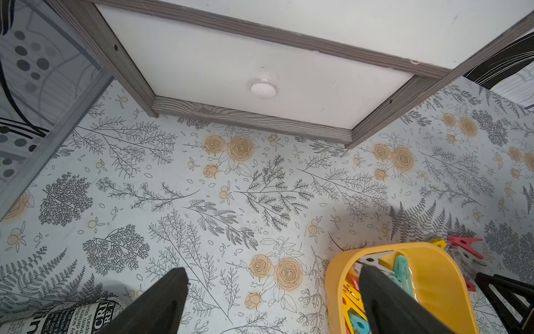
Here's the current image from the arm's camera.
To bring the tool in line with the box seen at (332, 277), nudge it right.
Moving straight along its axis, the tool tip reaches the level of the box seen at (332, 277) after 9cm.
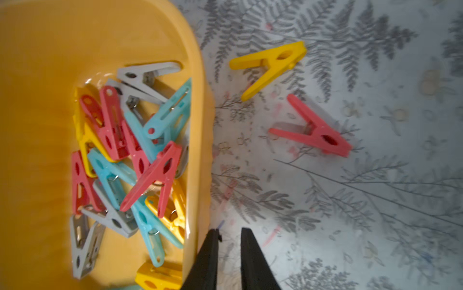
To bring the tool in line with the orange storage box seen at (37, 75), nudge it left.
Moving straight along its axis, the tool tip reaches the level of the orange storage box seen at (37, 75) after 7cm.
